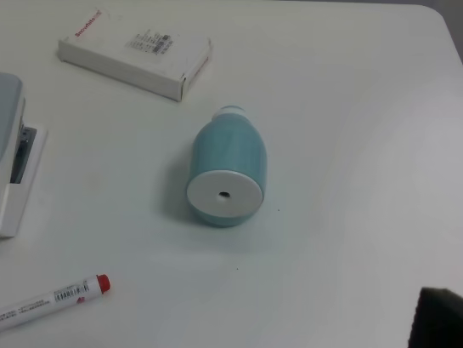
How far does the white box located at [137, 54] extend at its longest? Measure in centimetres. 14 centimetres.
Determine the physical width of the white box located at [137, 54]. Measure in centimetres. 7 centimetres.
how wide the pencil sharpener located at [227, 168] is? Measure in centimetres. 6 centimetres.
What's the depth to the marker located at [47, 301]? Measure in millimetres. 396 millimetres.
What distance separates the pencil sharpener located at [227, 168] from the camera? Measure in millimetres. 374 millimetres.
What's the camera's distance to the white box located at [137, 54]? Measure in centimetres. 54 centimetres.
